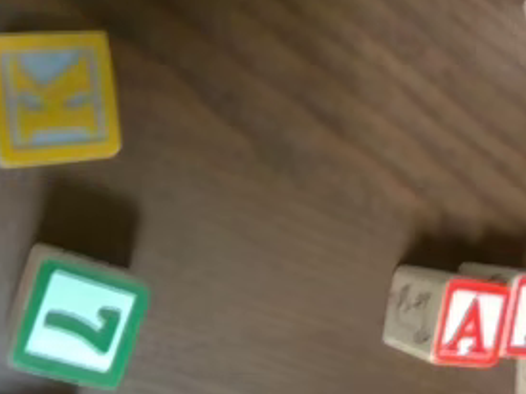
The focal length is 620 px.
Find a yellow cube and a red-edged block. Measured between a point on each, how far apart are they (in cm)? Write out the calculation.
Yellow cube: pixel (46, 69), depth ~ 14.8 cm
Red-edged block: pixel (475, 297), depth ~ 21.1 cm
Offset in the image plane ~ 13.8 cm
Depth offset = 21.1 - 14.8 = 6.3 cm
Distance = sqrt(offset in the image plane**2 + depth offset**2) = sqrt(13.8**2 + 6.3**2) = 15.2 cm
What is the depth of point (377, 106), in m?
0.218
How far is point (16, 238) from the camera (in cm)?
18.1
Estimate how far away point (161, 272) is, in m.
0.199
